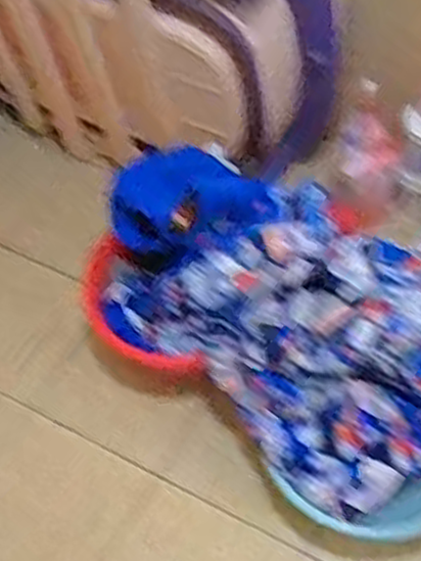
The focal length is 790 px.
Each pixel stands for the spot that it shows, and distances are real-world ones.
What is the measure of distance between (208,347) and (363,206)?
20.46 inches

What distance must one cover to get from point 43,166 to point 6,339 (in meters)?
0.448

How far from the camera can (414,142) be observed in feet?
5.372

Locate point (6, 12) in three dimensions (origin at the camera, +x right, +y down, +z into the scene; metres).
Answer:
(-0.429, -0.560, 1.710)

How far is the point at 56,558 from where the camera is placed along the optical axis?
1.441 metres

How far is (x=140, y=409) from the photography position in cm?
160.3

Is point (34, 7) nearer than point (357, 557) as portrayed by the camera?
No

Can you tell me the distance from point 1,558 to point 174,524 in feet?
1.112

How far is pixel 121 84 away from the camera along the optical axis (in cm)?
169.0

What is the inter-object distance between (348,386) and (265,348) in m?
0.159

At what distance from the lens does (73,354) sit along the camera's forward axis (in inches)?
69.61

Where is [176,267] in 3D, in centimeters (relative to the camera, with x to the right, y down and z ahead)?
(-6.4, -2.3, 146.7)

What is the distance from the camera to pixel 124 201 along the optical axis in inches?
60.74

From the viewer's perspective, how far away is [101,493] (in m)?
1.490

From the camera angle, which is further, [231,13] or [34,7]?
[34,7]

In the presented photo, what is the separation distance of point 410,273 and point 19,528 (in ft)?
2.859

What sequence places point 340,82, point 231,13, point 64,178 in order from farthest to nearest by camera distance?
point 64,178
point 340,82
point 231,13

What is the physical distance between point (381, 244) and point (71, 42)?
31.15 inches

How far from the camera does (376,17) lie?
5.101 ft

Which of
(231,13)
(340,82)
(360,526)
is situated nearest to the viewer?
(360,526)

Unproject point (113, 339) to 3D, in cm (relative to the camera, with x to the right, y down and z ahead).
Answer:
(-18.5, 11.5, 149.9)

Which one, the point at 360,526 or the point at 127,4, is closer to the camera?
the point at 360,526

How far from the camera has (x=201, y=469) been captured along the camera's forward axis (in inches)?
58.29
